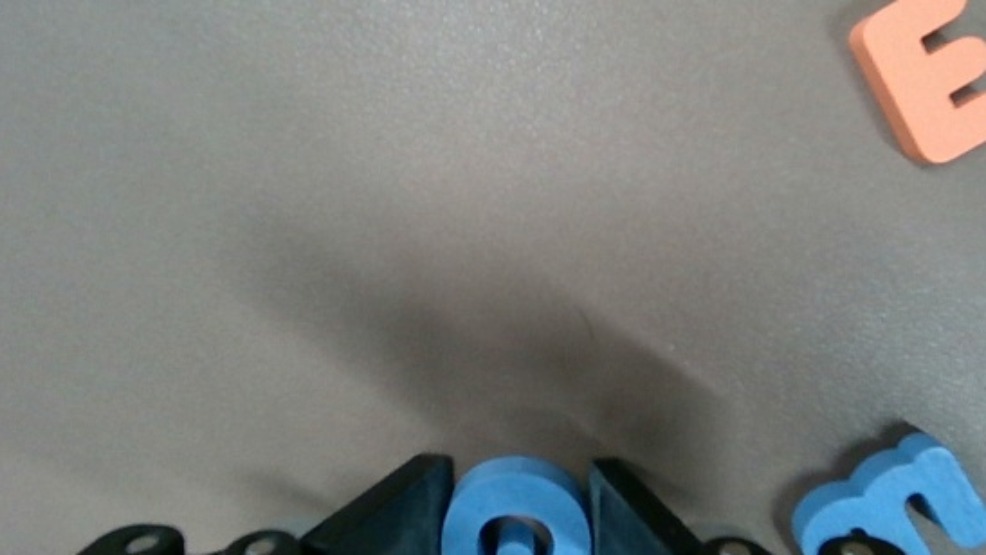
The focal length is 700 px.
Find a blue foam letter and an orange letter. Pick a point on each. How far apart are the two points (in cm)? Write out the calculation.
Blue foam letter: at (511, 491), depth ≈ 13.9 cm
Orange letter: at (914, 81), depth ≈ 13.1 cm
Offset in the image plane ≈ 11.1 cm
Depth offset = 13.9 - 13.1 = 0.8 cm
Distance = √(offset in the image plane² + depth offset²) = √(11.1² + 0.8²) = 11.1 cm
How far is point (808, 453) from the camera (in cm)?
14.8
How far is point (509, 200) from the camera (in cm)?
14.2
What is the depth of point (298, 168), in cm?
14.1
